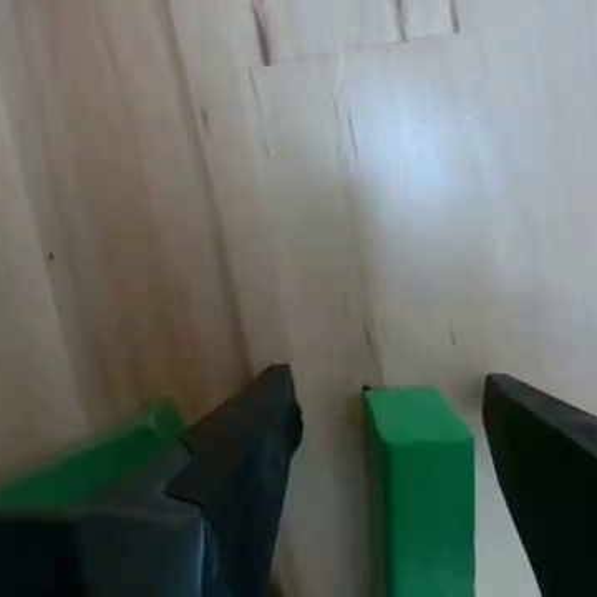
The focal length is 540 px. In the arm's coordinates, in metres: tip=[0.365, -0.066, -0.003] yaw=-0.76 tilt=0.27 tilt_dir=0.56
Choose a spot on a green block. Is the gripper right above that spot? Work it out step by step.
Green block: at (420, 440)
Where the gripper would land: (398, 392)
Gap right in the image ~ 0.000 m
Gap up in the image ~ -0.001 m
Image right, in the arm's axes = (cos(yaw), sin(yaw)) = (cos(-0.76), sin(-0.76)) = (0.725, -0.689)
Image up, in the arm's axes = (-sin(yaw), cos(yaw)) = (0.689, 0.725)
Move = gap right * image right + gap up * image up = 0.000 * (0.725, -0.689) + (-0.001) * (0.689, 0.725) = (-0.001, -0.001) m
Goal = tip + move = (0.365, -0.066) + (-0.001, -0.001) = (0.364, -0.067) m
Length of the move = sqrt((-0.001)**2 + (-0.001)**2) = 0.001 m
Lined up (within 0.02 m)? 0.001 < 0.02, so yes
